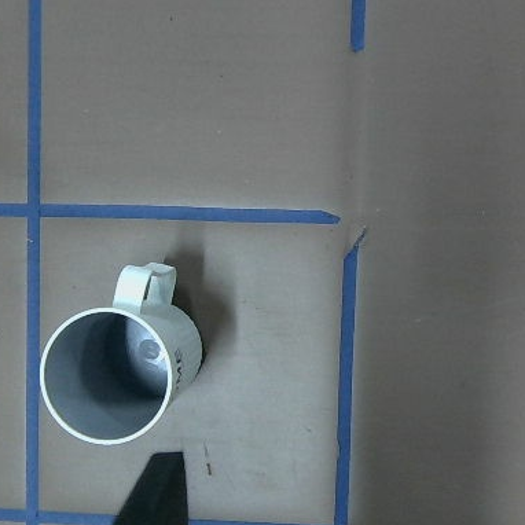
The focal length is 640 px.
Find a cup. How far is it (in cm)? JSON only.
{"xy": [120, 362], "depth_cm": 47.4}
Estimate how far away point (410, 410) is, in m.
0.469
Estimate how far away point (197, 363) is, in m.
0.457
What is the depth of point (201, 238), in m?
0.467
